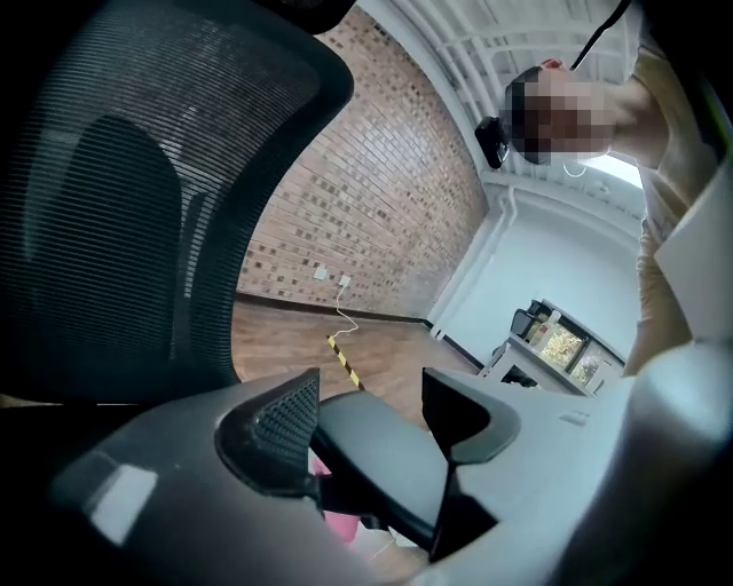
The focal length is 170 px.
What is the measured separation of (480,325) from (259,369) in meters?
2.617

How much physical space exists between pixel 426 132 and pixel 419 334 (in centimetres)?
234.1

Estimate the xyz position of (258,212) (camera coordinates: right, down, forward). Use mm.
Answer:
(-110, -73, 146)

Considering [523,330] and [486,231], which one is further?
[486,231]

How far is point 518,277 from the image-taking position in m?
1.972

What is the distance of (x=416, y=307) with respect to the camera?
8.150ft

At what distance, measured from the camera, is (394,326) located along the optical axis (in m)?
2.117

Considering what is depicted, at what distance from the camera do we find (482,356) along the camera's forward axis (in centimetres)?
211.8

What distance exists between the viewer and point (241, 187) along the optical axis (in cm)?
12.7

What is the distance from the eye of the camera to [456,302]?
244.7cm

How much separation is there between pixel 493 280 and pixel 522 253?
602mm

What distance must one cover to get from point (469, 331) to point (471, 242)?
145.7cm

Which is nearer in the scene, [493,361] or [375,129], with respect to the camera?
[375,129]

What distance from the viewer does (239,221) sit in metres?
0.135

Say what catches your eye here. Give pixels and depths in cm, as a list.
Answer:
- brick wall [367, 216]: 131.9 cm

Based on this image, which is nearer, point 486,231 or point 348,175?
point 348,175

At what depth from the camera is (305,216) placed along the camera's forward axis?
105.6 centimetres

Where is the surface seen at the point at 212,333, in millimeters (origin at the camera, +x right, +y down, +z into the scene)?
(-156, 47, 134)
